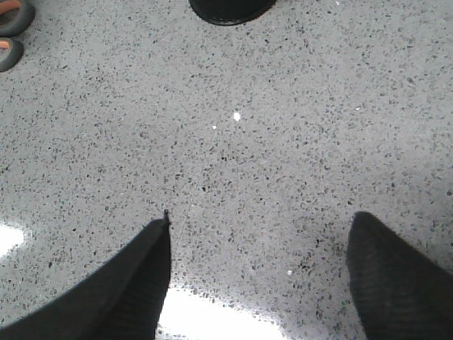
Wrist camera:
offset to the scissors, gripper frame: Left by 8.7 inches, then up by 1.6 inches, then forward by 11.1 inches.
